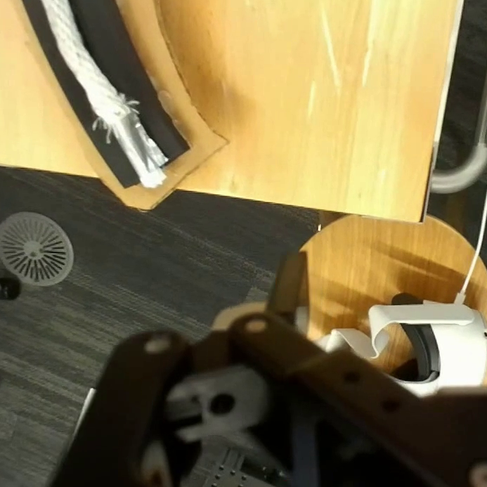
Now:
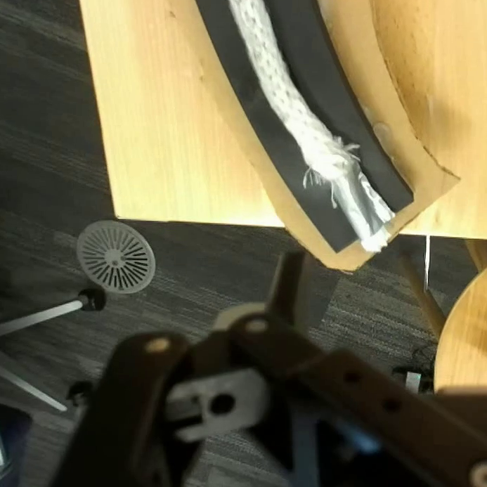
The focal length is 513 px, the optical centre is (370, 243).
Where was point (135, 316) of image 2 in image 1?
[49, 309]
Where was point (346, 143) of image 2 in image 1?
[128, 99]
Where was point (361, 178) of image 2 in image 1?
[138, 127]
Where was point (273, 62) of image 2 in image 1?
[66, 30]
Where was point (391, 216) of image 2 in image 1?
[164, 160]
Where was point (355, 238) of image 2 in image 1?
[136, 175]
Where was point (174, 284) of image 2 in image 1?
[90, 280]
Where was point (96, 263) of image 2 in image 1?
[14, 253]
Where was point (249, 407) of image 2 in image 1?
on the gripper
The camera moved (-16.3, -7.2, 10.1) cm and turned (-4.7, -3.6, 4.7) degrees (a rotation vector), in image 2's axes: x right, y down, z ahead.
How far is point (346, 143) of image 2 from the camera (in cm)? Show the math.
Same point in image 1: (128, 99)
Lens distortion: small
Corrected for the turn = (128, 99) rotated by (4.7, 3.6, -4.7) degrees = (148, 76)
Shift in x = 148 - 346 = -198 px
Pixels from centre = 148 - 370 = -222 px
Depth = (focal length * move right - pixels from centre * move ahead) / shift = (513 * (-16.3) - (-222) * 10.1) / (-198) = (-8361.9 - (-2242.2)) / (-198) = -6119.7 / (-198) = 30.9 cm
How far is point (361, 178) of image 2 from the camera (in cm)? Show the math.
Same point in image 1: (138, 127)
Lens distortion: small
Corrected for the turn = (138, 127) rotated by (4.7, 3.6, -4.7) degrees = (161, 104)
Shift in x = 161 - 361 = -200 px
Pixels from centre = 161 - 370 = -209 px
Depth = (focal length * move right - pixels from centre * move ahead) / shift = (513 * (-16.3) - (-209) * 10.1) / (-200) = (-8361.9 - (-2110.9)) / (-200) = -6251 / (-200) = 31.3 cm
